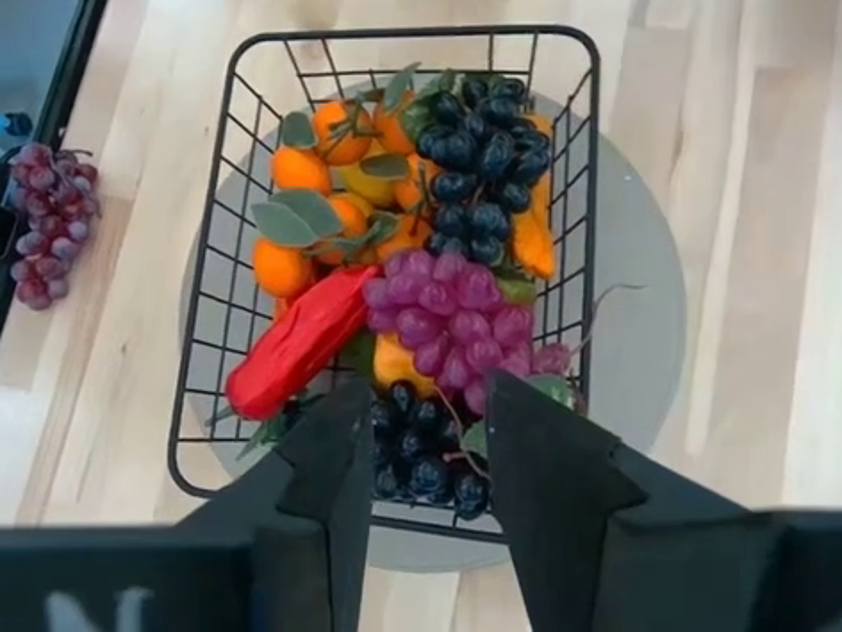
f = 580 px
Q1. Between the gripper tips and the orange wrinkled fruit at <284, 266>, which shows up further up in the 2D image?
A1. The orange wrinkled fruit at <284, 266> is further up in the 2D image.

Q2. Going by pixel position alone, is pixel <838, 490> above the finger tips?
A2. No.

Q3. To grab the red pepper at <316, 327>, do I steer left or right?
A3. Going by the photo, left.

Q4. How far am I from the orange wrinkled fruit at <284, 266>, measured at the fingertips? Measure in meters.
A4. Approximately 0.258 m.

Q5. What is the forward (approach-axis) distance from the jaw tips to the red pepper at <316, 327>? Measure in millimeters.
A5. Roughly 232 mm.

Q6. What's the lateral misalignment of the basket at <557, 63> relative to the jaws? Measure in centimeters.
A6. That's 13.8 cm to the right.

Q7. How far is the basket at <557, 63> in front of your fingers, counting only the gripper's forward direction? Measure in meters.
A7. About 0.396 m.

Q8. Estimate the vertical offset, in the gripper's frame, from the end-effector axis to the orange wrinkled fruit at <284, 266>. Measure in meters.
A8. It's 0.045 m down in the gripper's frame.

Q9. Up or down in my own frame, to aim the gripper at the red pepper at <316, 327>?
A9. It's down in the gripper's frame.

